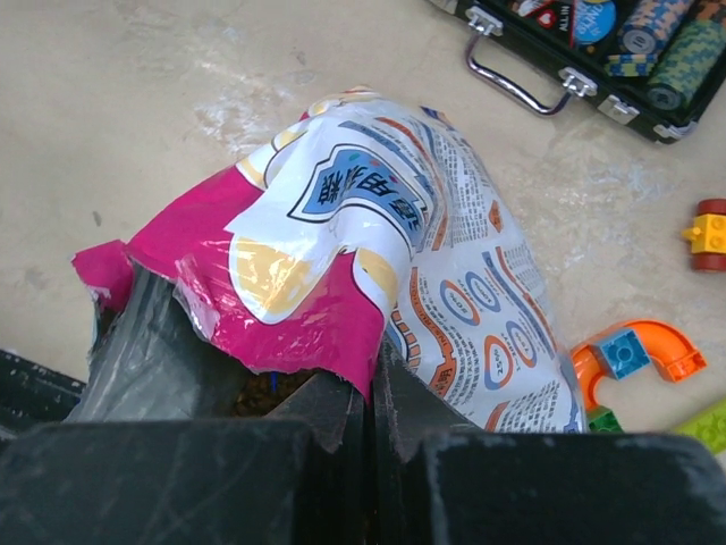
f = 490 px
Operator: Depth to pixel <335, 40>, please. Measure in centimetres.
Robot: The camera is 45.7 centimetres from pixel <335, 40>.
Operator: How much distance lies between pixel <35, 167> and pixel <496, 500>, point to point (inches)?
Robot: The distance is about 21.2 inches.
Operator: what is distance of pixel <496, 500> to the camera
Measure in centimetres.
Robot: Looks like 3.0 centimetres.
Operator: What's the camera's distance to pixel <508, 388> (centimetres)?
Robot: Around 16.6 centimetres.
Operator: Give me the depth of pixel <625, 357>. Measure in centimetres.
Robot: 39.5 centimetres, roughly.
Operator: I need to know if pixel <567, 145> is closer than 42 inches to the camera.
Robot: Yes.
